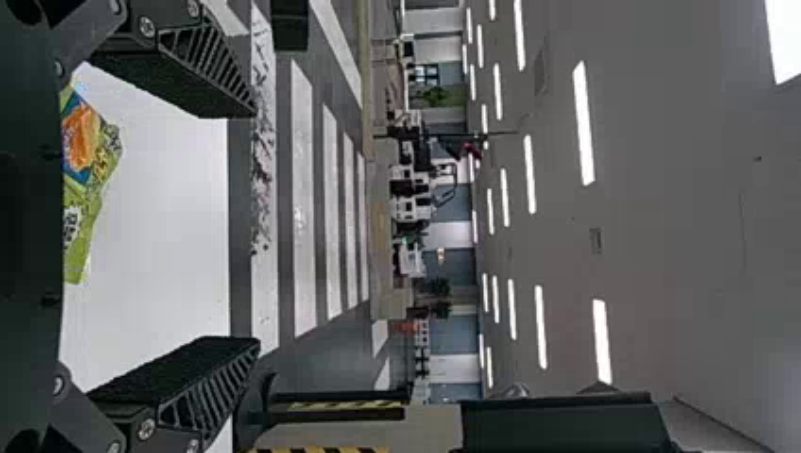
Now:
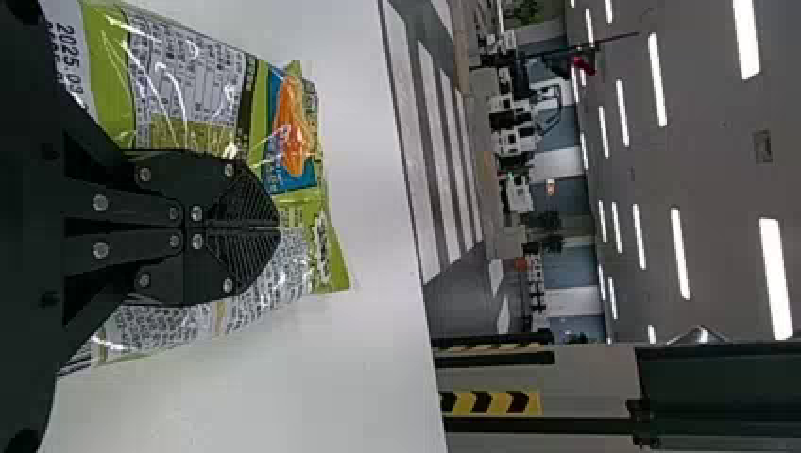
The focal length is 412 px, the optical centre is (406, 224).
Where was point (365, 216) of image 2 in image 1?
[170, 249]
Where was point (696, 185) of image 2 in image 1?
[553, 267]
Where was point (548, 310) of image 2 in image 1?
[431, 376]
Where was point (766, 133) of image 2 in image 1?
[597, 230]
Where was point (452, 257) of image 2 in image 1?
[331, 313]
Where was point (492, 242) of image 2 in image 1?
[378, 302]
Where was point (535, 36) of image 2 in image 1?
[440, 118]
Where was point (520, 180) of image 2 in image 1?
[413, 245]
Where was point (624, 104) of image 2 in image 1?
[506, 190]
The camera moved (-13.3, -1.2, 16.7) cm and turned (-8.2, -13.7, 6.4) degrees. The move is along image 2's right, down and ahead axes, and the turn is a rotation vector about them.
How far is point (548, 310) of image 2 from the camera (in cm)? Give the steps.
Match in image 1: (431, 376)
Lens distortion: small
Corrected for the turn = (431, 376) rotated by (8.2, 13.7, -6.4) degrees = (544, 308)
Parallax in x = 544 − 548 = -4 px, too small to triangulate
Depth by eye ≈ 1424.3 cm
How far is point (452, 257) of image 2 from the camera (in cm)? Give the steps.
Match in image 1: (331, 313)
Lens distortion: small
Corrected for the turn = (331, 313) rotated by (8.2, 13.7, -6.4) degrees = (438, 254)
Parallax in x = 438 − 452 = -14 px
Pixels from centre = 438 − 406 = 32 px
Depth = (focal length × move right − pixels from centre × move ahead) ÷ parallax = (412 × (-13.3) − 32 × 16.7) ÷ (-14) = (-5479.6 − 534.4) ÷ (-14) = -6014 ÷ (-14) = 429.6 cm
